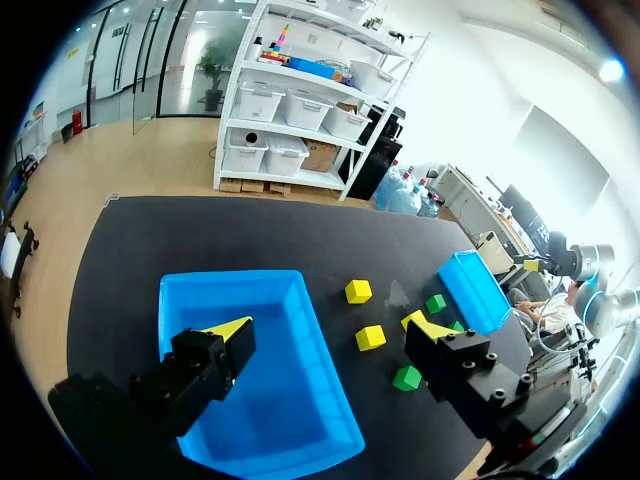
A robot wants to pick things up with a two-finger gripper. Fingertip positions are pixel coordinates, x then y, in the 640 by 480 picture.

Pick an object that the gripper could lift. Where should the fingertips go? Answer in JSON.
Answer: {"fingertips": [[354, 276], [365, 314]]}

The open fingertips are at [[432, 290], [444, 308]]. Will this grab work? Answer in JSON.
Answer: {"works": false, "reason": "misses"}

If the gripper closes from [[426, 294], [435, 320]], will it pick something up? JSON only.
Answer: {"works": true}

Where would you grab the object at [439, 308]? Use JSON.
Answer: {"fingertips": [[425, 297], [438, 315]]}

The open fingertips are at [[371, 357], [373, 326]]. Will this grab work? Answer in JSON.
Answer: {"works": true}

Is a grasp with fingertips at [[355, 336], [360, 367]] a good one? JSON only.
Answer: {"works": false, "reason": "finger_hits_object"}

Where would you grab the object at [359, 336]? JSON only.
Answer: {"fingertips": [[364, 325], [368, 355]]}

